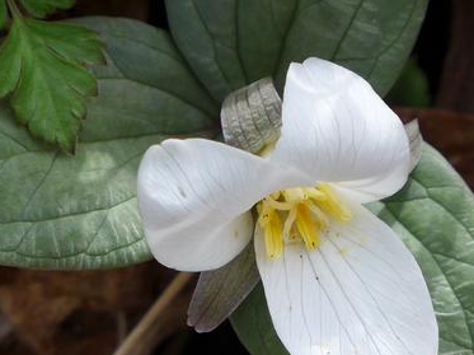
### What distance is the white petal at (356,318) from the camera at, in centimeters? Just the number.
18.9

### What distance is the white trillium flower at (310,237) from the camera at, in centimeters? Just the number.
19.2

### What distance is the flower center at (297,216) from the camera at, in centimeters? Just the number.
19.2

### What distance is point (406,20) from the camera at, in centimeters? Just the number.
20.1

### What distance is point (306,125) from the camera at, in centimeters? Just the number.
17.1

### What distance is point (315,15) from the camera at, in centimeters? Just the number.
20.1

